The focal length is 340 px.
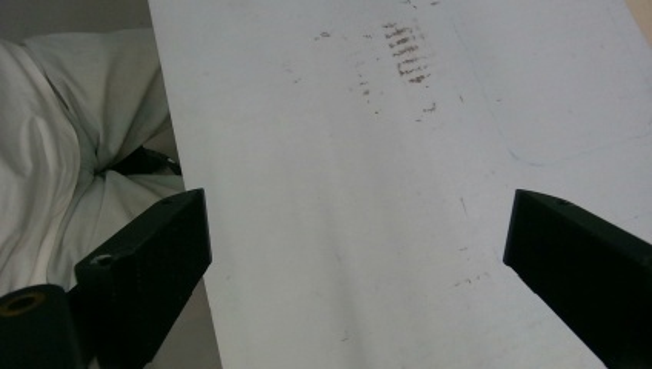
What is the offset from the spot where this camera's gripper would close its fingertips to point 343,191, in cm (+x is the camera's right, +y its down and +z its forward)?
(0.7, 0.0, 18.9)

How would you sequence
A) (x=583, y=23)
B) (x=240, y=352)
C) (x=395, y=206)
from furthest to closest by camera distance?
(x=583, y=23)
(x=395, y=206)
(x=240, y=352)

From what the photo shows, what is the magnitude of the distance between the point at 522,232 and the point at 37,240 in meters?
0.468

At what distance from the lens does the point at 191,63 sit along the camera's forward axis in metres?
0.321

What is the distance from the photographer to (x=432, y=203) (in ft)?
0.997

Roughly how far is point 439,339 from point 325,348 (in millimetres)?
95

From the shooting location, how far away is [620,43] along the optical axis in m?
0.360

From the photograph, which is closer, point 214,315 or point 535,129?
point 214,315

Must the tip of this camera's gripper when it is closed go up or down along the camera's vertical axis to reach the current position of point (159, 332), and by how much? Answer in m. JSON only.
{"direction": "down", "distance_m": 0.025}

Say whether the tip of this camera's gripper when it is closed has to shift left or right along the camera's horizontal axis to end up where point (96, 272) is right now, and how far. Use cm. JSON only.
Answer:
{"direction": "left", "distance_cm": 4.9}

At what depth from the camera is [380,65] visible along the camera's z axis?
13.10 inches

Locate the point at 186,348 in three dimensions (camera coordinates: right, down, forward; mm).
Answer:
(-357, 423, 855)

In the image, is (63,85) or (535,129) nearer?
(535,129)

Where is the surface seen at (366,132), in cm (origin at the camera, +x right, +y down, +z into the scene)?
(3.9, -4.8, 31.5)

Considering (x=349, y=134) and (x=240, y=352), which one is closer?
(x=240, y=352)

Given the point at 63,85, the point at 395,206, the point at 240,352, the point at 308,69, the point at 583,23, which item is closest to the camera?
the point at 240,352

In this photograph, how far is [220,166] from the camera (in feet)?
0.982

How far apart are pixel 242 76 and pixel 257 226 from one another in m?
0.146

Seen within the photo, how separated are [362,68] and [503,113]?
147 mm

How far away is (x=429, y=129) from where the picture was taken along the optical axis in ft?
1.052

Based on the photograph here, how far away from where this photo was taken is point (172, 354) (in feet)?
2.787

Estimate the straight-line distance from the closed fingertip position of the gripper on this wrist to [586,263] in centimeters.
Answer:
6.3

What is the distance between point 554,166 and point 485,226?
0.096 metres

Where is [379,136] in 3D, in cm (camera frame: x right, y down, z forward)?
(5.0, -4.5, 31.5)

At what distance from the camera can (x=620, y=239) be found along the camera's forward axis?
0.069m

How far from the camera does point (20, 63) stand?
41.4cm

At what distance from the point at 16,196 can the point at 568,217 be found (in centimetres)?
47.2
